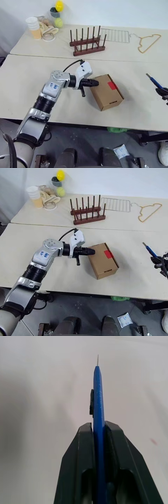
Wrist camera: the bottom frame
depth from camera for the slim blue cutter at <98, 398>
around 3.7 inches

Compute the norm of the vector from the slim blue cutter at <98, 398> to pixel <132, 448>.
around 1.7 inches

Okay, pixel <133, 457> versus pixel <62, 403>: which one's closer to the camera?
pixel <133, 457>

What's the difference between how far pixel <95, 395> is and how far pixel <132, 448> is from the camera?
around 1.3 inches

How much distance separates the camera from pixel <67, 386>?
around 8.2 inches

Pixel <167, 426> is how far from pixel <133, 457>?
around 6.1 inches

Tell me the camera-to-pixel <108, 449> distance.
around 2.7 inches

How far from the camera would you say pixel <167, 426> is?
around 7.2 inches

